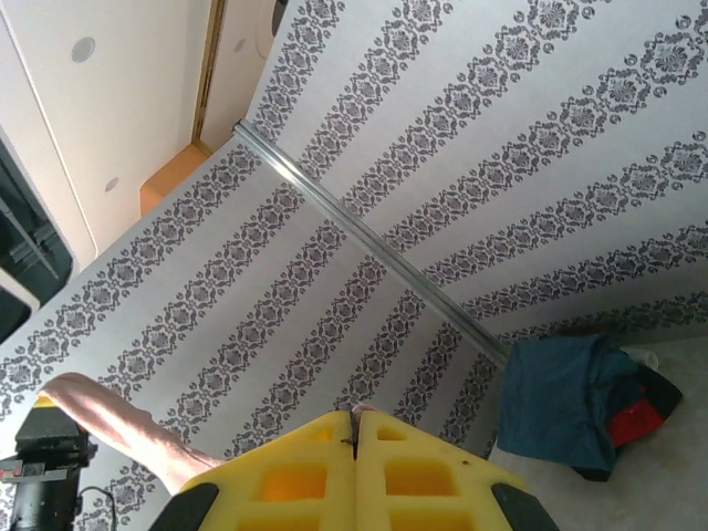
Question: Checking: how far is the counter at 653,492 from my camera right now?
A. 0.665 m
B. 1.281 m
Answer: A

Question: Looking at this photo, what's the depth of pixel 450,224?
A. 0.912 m
B. 3.805 m
C. 0.447 m
D. 1.863 m
Answer: A

Question: the depth at pixel 45,110?
A. 4.499 m
B. 0.987 m
C. 2.107 m
Answer: C

Question: From where this photo was taken, how far away is pixel 397,455?
A. 0.024 m
B. 0.071 m
C. 0.041 m
Answer: B

Question: how far away is pixel 319,456 from the camera in this shot
A. 0.071 m
B. 0.030 m
C. 0.020 m
D. 0.046 m
Answer: A

Question: How far away from the viewer does pixel 107,85 sit?
A. 4.334 m
B. 2.363 m
Answer: B

